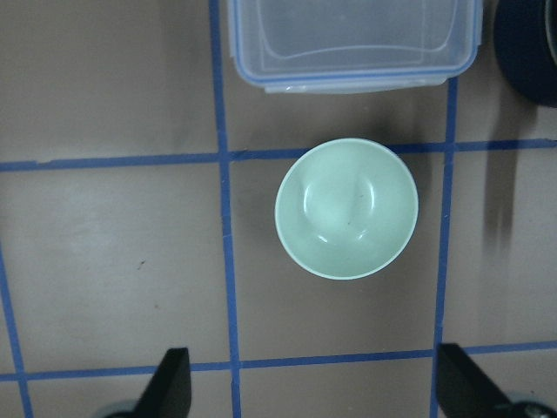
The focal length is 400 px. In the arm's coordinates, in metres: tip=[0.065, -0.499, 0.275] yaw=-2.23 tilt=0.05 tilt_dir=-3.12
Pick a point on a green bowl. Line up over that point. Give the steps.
Green bowl: pixel (346, 204)
Going straight down, the gripper lands at: (285, 232)
Gap right in the image ~ 0.069 m
Gap up in the image ~ 0.019 m
Image right, in the arm's axes = (cos(yaw), sin(yaw)) = (cos(-2.23), sin(-2.23)) = (-0.612, -0.790)
Image up, in the arm's axes = (-sin(yaw), cos(yaw)) = (0.790, -0.612)
Move = gap right * image right + gap up * image up = 0.069 * (-0.612, -0.790) + 0.019 * (0.790, -0.612) = (-0.027, -0.066) m
Target = tip + move = (0.065, -0.499) + (-0.027, -0.066) = (0.038, -0.565) m
Length of the move = sqrt((-0.027)**2 + (-0.066)**2) = 0.071 m
Lined up already (within 0.02 m)? 0.071 >= 0.02, so no
